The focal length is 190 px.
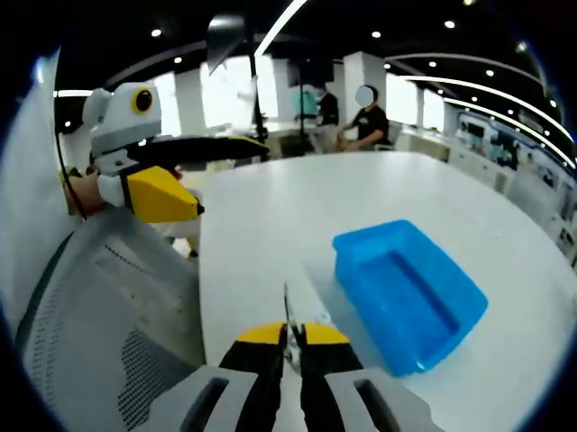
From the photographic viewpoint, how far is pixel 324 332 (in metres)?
0.087

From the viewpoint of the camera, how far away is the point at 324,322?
181mm

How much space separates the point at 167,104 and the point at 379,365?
15.149 feet

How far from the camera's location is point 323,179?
0.513 metres

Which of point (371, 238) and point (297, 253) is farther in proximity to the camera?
point (297, 253)

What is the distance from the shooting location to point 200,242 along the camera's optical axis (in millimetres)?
304

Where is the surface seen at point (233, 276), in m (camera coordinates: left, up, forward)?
(0.076, -0.063, 0.240)

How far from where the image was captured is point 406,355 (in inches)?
4.19

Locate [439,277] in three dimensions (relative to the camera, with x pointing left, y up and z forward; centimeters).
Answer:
(-18.1, -5.9, 17.7)

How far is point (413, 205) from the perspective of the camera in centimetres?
37.8

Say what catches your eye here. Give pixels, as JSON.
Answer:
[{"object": "tweezers", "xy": [288, 307]}]

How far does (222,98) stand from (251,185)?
391.6 cm

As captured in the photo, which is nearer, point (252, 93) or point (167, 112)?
point (252, 93)

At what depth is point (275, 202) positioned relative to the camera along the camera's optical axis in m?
0.410

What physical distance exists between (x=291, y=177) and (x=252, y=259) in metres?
0.335

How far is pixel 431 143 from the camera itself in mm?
2263

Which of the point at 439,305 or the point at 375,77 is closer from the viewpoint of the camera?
the point at 439,305

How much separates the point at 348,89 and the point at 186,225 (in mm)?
4098
